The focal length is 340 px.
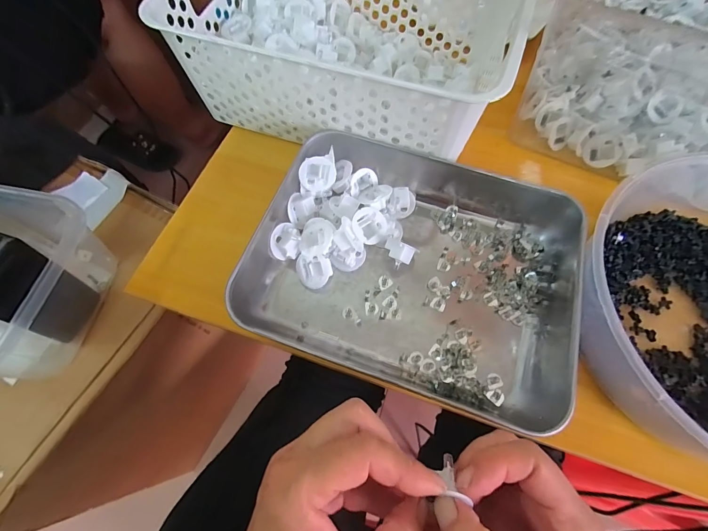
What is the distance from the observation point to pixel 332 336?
0.28 meters

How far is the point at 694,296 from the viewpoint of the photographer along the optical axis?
0.30 metres

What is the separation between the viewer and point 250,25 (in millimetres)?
352

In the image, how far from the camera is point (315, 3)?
0.37 m

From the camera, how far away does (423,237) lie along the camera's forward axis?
0.32 metres

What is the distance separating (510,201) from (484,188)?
2.8 cm

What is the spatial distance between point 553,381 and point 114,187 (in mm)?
502

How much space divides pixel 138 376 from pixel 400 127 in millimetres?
369

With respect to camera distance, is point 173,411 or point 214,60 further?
point 173,411

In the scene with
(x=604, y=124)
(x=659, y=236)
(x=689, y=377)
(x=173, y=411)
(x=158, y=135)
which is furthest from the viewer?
(x=158, y=135)

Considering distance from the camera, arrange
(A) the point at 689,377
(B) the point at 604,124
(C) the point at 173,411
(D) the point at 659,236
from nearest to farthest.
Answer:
(A) the point at 689,377
(D) the point at 659,236
(B) the point at 604,124
(C) the point at 173,411

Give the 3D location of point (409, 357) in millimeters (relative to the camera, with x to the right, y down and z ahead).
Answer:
(45, 74, 276)

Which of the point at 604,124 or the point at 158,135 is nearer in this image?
the point at 604,124

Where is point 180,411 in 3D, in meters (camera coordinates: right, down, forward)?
(-0.256, 0.214, 0.500)

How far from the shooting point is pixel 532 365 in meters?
0.26

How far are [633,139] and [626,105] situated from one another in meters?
0.04

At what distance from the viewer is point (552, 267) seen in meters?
0.29

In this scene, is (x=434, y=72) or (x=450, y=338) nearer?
(x=450, y=338)

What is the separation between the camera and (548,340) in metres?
0.26

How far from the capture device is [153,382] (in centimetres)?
40.2

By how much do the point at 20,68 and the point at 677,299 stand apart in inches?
33.53

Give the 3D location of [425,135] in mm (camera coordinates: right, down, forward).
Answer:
(61, -111, 290)

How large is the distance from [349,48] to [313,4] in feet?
0.20
